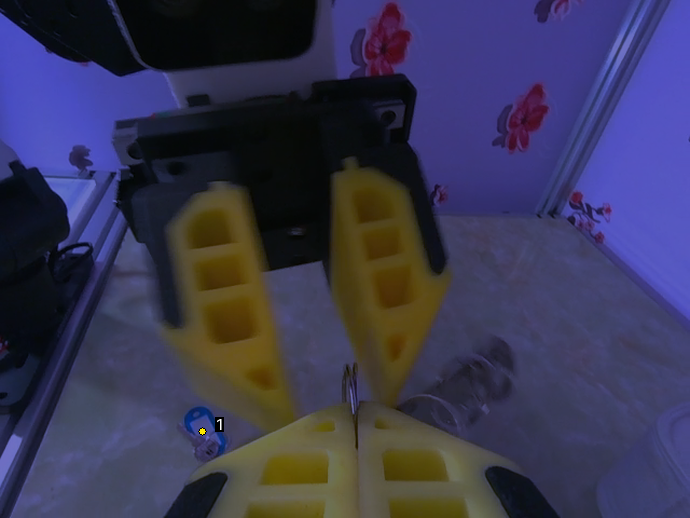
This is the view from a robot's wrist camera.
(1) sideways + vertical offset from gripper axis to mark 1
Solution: 11.9 centimeters left, then 19.4 centimeters down
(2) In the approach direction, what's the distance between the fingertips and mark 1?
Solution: ~17.8 centimeters
